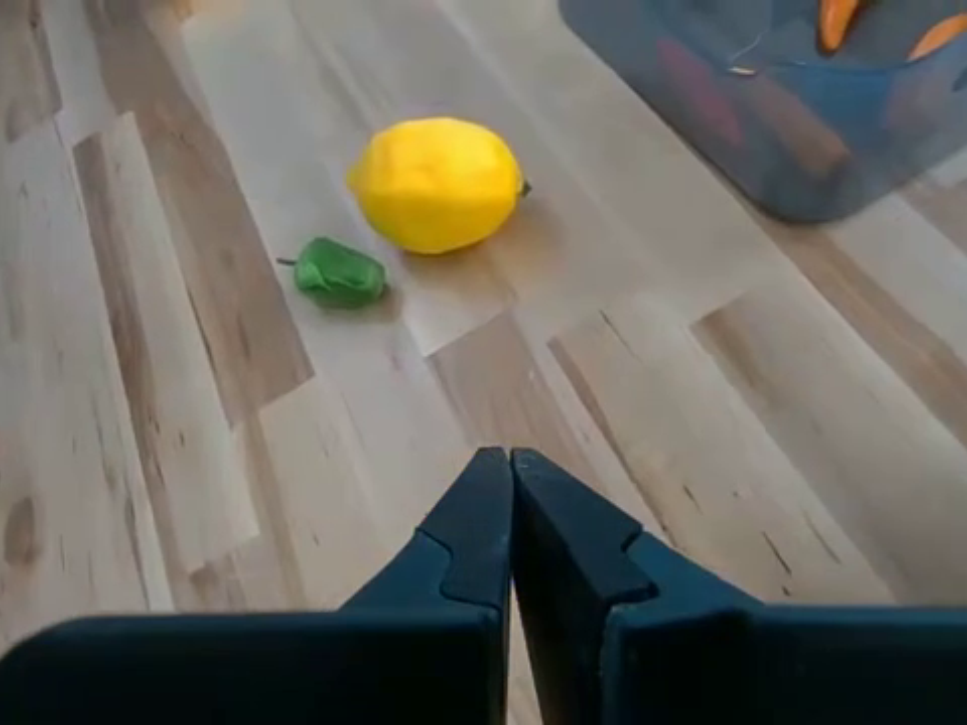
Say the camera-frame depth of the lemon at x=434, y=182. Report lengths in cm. Around 23.8 centimetres
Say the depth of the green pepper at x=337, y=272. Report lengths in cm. Around 26.7 centimetres
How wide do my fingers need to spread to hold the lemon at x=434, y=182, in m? Around 0.060 metres
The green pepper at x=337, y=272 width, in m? Around 0.026 metres
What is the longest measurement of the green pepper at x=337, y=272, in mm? Around 41 millimetres
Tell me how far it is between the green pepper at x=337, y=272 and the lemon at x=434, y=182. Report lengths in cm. Around 5.8 centimetres
